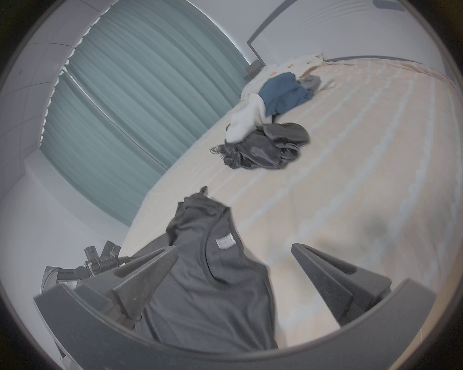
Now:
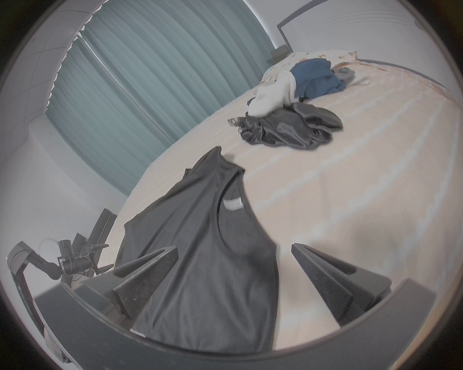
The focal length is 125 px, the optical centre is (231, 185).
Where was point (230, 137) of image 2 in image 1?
[215, 162]
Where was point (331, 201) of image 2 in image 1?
[300, 215]
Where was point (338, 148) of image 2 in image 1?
[305, 163]
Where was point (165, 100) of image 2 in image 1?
[153, 130]
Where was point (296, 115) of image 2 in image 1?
[265, 137]
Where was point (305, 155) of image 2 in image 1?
[277, 174]
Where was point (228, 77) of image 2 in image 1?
[210, 100]
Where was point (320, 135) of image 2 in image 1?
[288, 152]
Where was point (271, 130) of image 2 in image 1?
[246, 155]
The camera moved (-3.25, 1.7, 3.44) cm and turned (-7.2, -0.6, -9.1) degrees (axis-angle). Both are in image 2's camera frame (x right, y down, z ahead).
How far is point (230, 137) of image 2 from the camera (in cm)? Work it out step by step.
Match in image 1: (215, 162)
Lens distortion: small
Corrected for the turn = (215, 162) rotated by (7.2, 0.6, 9.1) degrees = (221, 143)
Shift in x = 221 - 230 = -9 px, too small to triangulate
Depth ≈ 42.4 cm
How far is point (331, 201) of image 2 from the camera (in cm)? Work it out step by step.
Match in image 1: (300, 215)
Lens distortion: too large to triangulate
Depth ≈ 12.7 cm
